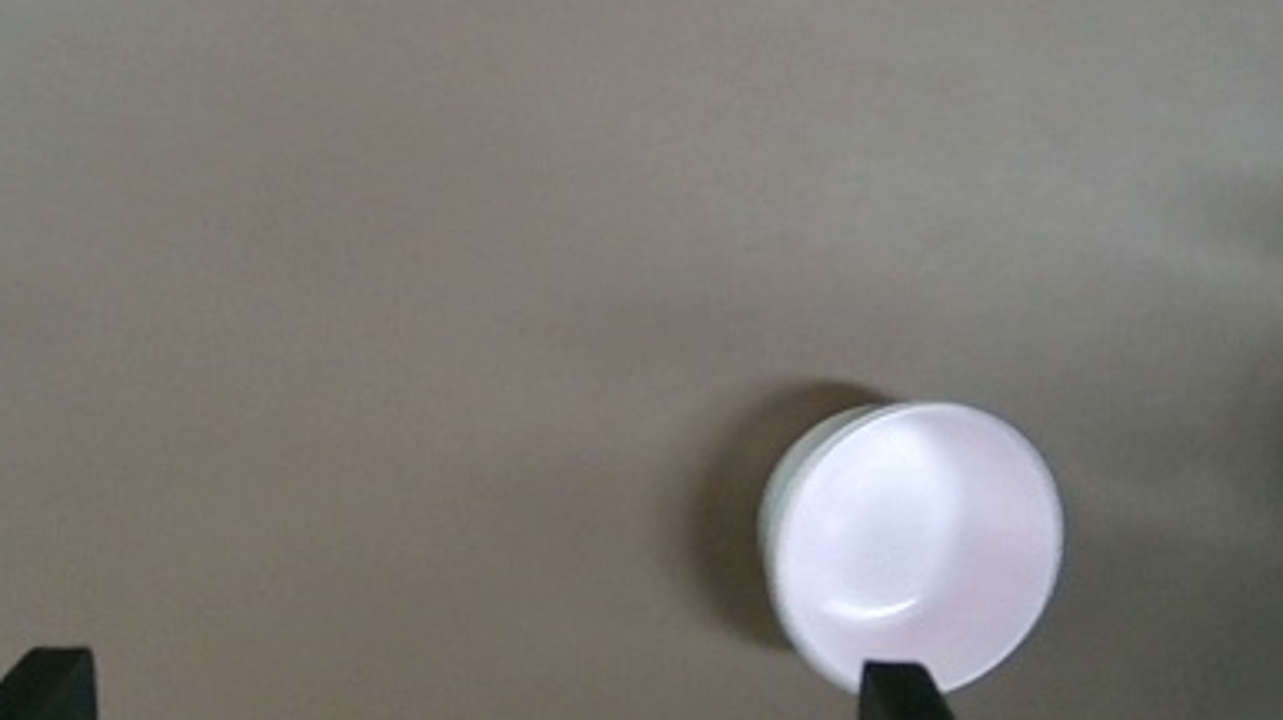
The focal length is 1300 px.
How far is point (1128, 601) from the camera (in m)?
0.582
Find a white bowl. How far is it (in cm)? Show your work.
Position in the image: (908, 521)
Endpoints: (764, 546), (1061, 546)
Span in pixels = 1061 - 764 = 297 px
True span ≈ 12.6 cm
Distance from the camera = focal length * true span / span in pixels = 1300 * 12.6 / 297 = 55.2 cm
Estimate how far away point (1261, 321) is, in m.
0.581
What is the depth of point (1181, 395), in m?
0.577
